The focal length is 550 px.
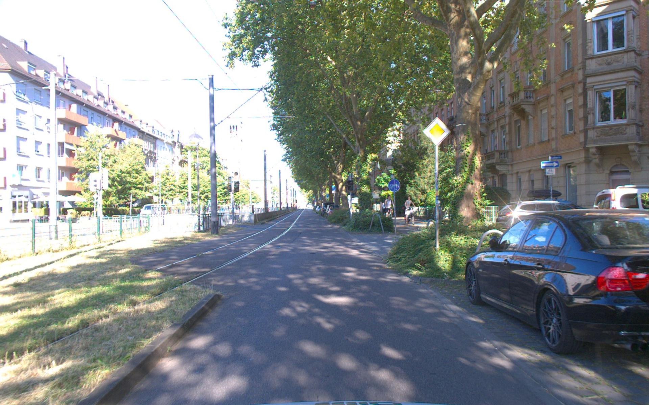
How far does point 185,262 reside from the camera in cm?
1566

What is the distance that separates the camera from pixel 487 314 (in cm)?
781

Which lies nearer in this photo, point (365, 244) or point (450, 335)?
point (450, 335)

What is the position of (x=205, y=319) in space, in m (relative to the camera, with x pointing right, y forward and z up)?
(-1.66, 7.30, -1.54)

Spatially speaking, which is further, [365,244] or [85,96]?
[85,96]

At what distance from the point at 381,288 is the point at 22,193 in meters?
59.8

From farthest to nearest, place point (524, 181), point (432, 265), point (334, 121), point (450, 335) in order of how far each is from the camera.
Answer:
point (334, 121) → point (524, 181) → point (432, 265) → point (450, 335)

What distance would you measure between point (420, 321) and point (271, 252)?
38.2 ft

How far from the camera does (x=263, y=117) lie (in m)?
25.2

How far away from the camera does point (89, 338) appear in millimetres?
6342

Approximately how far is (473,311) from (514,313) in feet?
2.75

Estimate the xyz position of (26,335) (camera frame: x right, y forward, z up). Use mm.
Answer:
(-3601, 6488, -1543)

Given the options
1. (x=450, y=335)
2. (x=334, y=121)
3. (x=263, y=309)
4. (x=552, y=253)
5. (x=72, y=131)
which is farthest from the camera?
(x=72, y=131)

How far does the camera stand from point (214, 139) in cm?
2737

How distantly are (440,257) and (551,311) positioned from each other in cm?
537

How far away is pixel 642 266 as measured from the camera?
4804 millimetres

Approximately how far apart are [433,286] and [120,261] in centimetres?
951

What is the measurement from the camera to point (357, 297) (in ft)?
30.4

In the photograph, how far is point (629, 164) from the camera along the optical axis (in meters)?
29.0

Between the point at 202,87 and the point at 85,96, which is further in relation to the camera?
the point at 85,96

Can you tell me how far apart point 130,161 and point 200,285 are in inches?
2404

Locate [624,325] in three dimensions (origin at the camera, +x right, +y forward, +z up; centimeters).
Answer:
(255, 472, -104)

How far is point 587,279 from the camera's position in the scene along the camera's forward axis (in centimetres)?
525
